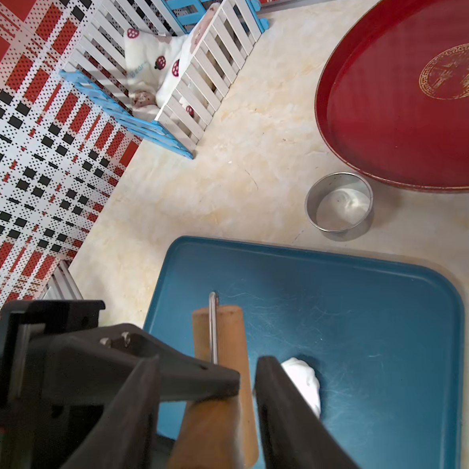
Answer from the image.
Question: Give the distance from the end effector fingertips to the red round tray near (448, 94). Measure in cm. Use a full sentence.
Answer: Right now, the red round tray near (448, 94) is 39.8 cm from the gripper tips.

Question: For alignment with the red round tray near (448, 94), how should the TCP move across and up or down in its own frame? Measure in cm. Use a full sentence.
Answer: To center the red round tray near (448, 94) on the tool axis, the gripper moves 27.7 cm right and 7.8 cm up.

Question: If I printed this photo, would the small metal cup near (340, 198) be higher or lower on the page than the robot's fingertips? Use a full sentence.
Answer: The small metal cup near (340, 198) is higher in the photo.

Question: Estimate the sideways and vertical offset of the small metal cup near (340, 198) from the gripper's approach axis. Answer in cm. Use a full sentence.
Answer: To center the small metal cup near (340, 198) on the tool axis, the gripper moves 17.2 cm right and 3.4 cm down.

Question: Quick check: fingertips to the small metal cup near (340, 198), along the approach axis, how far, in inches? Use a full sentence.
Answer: The small metal cup near (340, 198) lies ahead of the gripper tips, along the gripper axis, by 10.2 in.

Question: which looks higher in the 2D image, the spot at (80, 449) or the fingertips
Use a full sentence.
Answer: The fingertips are higher in the 2D image.

